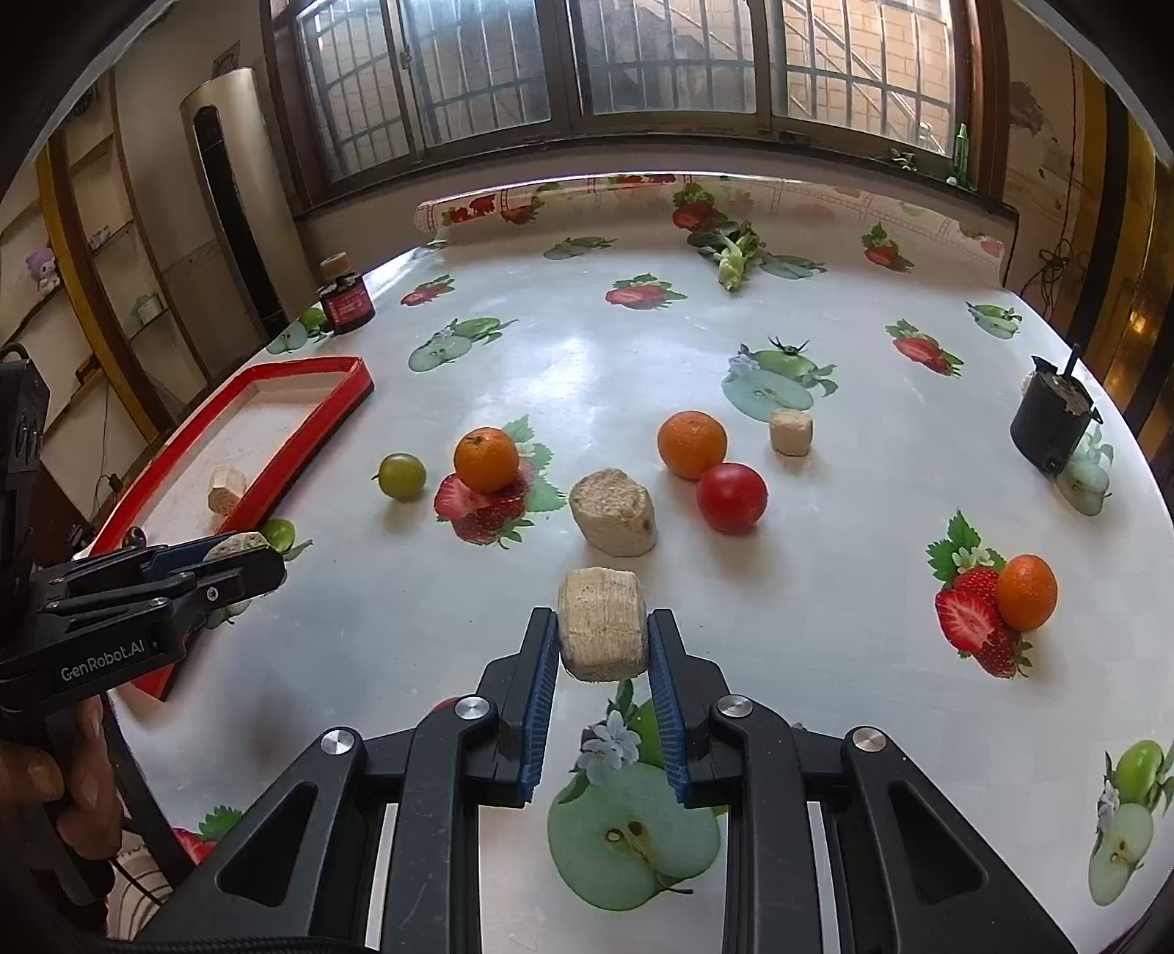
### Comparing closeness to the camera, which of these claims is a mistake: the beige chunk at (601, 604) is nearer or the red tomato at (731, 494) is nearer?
the red tomato is nearer

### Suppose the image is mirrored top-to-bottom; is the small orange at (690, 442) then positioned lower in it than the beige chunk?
yes

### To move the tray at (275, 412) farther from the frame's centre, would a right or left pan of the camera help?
right

